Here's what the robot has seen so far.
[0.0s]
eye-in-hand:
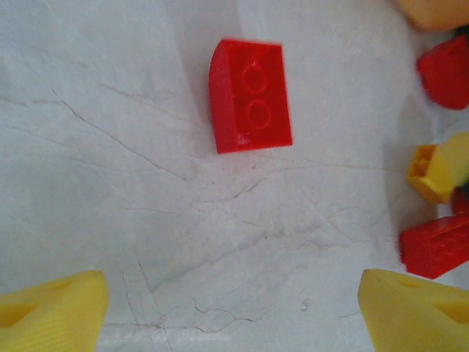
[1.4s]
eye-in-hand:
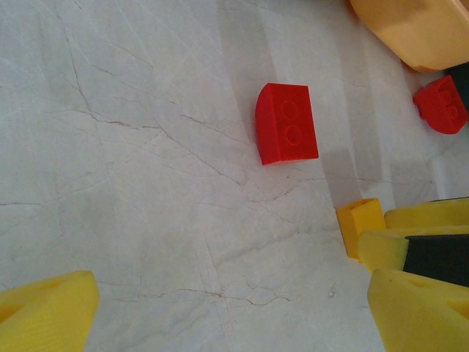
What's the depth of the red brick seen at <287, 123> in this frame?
17.8 cm

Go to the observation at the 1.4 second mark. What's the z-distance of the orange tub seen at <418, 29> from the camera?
22.7 cm

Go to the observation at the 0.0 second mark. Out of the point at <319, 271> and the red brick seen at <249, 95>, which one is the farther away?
the point at <319, 271>

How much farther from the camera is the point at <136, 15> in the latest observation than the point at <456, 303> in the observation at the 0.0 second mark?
9.5 cm

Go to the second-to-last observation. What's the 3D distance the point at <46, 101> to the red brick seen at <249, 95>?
8.1 cm

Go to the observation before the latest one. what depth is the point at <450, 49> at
20.8 cm

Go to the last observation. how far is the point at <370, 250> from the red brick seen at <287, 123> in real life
9.0 cm

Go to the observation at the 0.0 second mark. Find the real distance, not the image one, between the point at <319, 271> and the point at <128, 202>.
12.2 cm

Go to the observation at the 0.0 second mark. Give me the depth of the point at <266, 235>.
15.8 cm

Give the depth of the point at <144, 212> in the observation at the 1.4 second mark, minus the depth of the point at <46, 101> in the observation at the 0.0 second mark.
4.6 cm

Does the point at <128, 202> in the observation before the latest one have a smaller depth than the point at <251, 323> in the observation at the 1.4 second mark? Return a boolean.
true

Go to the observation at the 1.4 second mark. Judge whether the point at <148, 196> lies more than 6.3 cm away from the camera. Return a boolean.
true

